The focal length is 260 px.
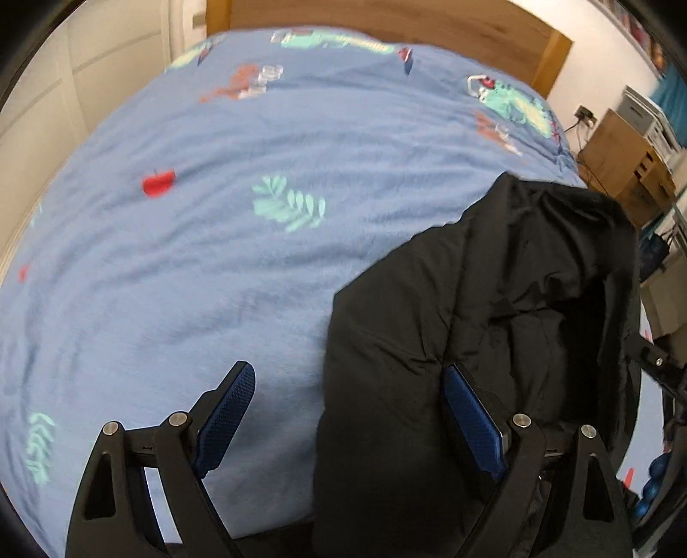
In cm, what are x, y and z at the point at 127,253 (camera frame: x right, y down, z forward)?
(-21.3, -3.7, 18.6)

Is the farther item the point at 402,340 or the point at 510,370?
the point at 510,370

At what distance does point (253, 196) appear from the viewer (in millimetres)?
241

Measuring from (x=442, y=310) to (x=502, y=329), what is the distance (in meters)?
0.109

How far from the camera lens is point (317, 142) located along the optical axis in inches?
11.72

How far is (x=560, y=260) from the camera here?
0.173m

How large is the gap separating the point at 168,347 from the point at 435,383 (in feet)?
0.584

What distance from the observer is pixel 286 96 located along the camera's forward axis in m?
0.363

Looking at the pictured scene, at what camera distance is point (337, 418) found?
4.29 inches

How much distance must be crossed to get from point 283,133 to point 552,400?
41.7 cm

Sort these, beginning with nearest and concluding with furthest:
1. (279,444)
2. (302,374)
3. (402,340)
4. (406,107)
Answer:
(402,340), (279,444), (302,374), (406,107)

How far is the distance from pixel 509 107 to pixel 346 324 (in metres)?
0.818

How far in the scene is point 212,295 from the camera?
0.183 m

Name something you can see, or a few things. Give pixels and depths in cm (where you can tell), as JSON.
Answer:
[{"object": "black hooded puffer jacket", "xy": [493, 309]}, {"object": "blue printed bedsheet", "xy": [214, 266], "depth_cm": 19.6}, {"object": "wooden cabinet", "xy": [622, 168]}]

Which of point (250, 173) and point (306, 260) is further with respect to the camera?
point (250, 173)

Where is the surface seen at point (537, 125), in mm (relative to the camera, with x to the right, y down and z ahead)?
(569, -502, 522)

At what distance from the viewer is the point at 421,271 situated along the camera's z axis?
12.1 cm

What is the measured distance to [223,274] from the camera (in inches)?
7.63
